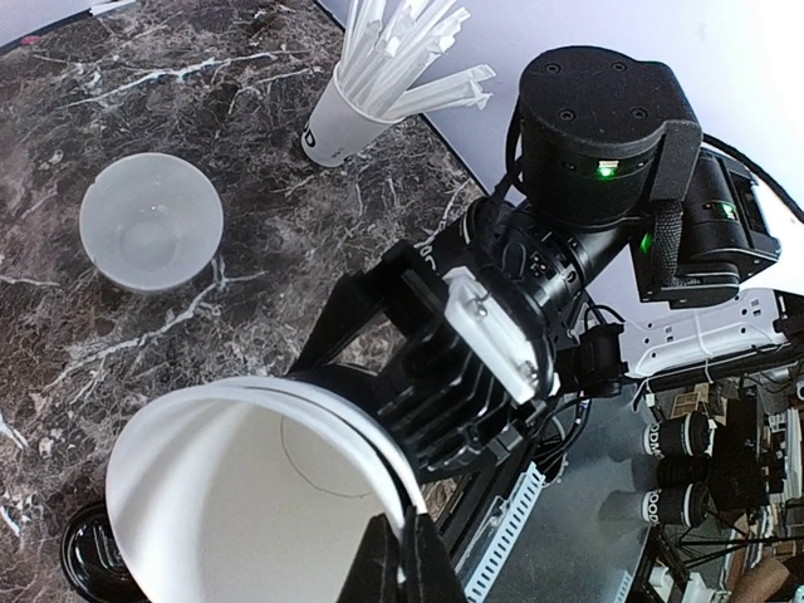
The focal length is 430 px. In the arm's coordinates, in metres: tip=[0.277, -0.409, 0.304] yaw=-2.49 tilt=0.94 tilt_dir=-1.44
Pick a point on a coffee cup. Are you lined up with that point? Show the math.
Coffee cup: pixel (253, 504)
Where the gripper would land if it went straight down: (332, 514)
Offset right in the picture ≈ -0.021 m
Offset up in the picture ≈ 0.002 m
Picture right, in the arm's axes = (cos(yaw), sin(yaw)) = (cos(-2.49), sin(-2.49)) = (-0.795, -0.606)
Picture up, in the arm's axes = (-sin(yaw), cos(yaw)) = (0.606, -0.795)
Move = offset right × picture right + offset up × picture up = -0.021 × (-0.795, -0.606) + 0.002 × (0.606, -0.795) = (0.018, 0.011) m
Goal = tip + move = (0.277, -0.409) + (0.018, 0.011) = (0.295, -0.398) m
Distance to move = √(0.018² + 0.011²) = 0.021 m
Lined up (within 0.02 m)? 0.021 ≥ 0.02, so no
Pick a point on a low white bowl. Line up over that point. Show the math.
Low white bowl: pixel (152, 220)
Where the gripper would land if it went straight down: (332, 514)
Offset right in the picture ≈ -0.075 m
Offset up in the picture ≈ 0.207 m
Picture right, in the arm's axes = (cos(yaw), sin(yaw)) = (cos(-2.49), sin(-2.49)) = (-0.795, -0.606)
Picture up, in the arm's axes = (-sin(yaw), cos(yaw)) = (0.606, -0.795)
Move = offset right × picture right + offset up × picture up = -0.075 × (-0.795, -0.606) + 0.207 × (0.606, -0.795) = (0.185, -0.119) m
Goal = tip + move = (0.277, -0.409) + (0.185, -0.119) = (0.462, -0.528) m
Distance to move = √(0.185² + (-0.119)²) = 0.220 m
Lined up already (within 0.02 m)? 0.220 ≥ 0.02, so no
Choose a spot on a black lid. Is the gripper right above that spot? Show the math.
Black lid: pixel (88, 567)
Where the gripper would land if it went straight down: (332, 514)
Offset right in the picture ≈ -0.097 m
Offset up in the picture ≈ -0.083 m
Picture right, in the arm's axes = (cos(yaw), sin(yaw)) = (cos(-2.49), sin(-2.49)) = (-0.795, -0.606)
Picture up, in the arm's axes = (-sin(yaw), cos(yaw)) = (0.606, -0.795)
Move = offset right × picture right + offset up × picture up = -0.097 × (-0.795, -0.606) + (-0.083) × (0.606, -0.795) = (0.027, 0.125) m
Goal = tip + move = (0.277, -0.409) + (0.027, 0.125) = (0.304, -0.284) m
Distance to move = √(0.027² + 0.125²) = 0.128 m
Lined up (within 0.02 m)? 0.128 ≥ 0.02, so no
